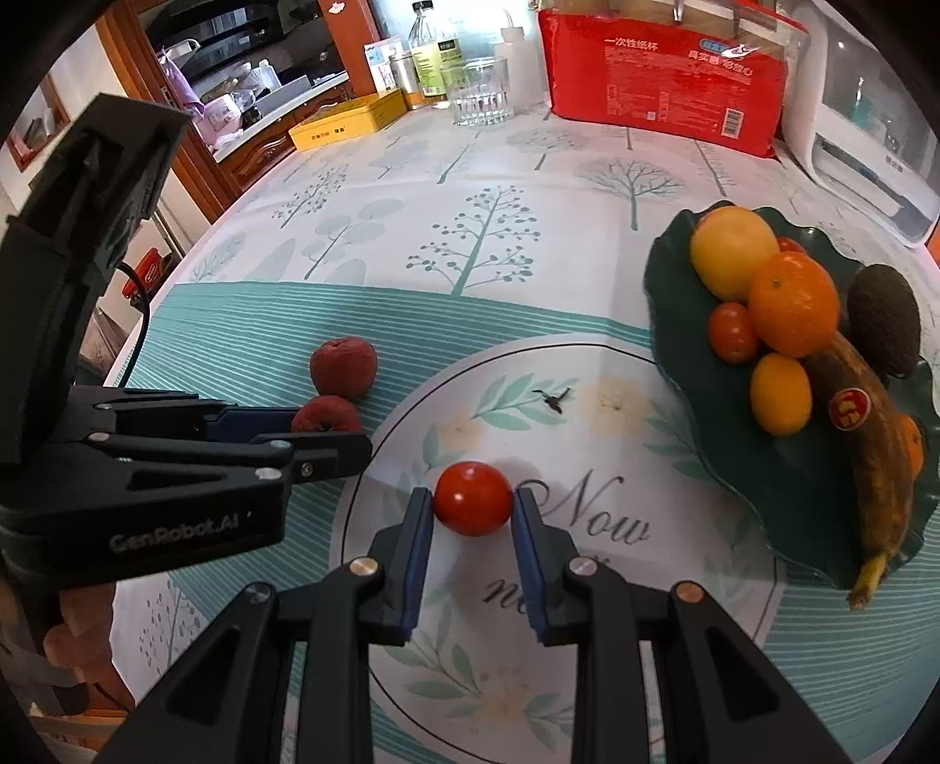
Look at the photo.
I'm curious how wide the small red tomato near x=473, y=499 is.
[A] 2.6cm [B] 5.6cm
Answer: A
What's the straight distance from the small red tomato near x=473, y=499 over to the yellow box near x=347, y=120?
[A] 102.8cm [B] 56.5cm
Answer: B
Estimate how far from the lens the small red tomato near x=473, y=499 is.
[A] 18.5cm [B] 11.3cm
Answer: B
